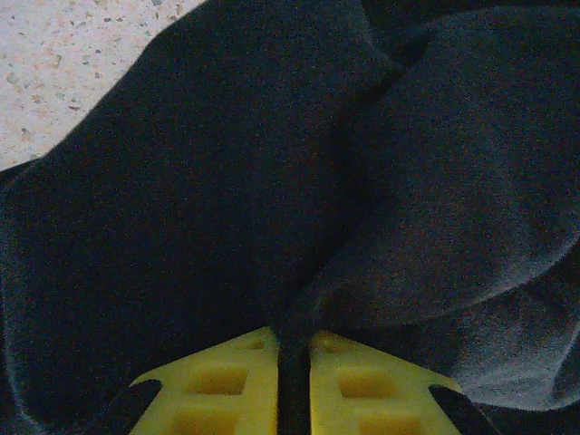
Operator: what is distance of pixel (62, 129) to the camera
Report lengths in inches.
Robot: 5.7 in.
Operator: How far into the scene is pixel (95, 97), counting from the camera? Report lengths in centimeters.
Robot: 14.7 cm.
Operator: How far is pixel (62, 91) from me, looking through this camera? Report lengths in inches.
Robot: 5.7 in.
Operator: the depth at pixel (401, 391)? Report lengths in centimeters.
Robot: 6.4 cm.
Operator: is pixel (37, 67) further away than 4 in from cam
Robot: Yes.
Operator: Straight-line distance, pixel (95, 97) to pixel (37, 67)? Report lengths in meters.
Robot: 0.024 m.
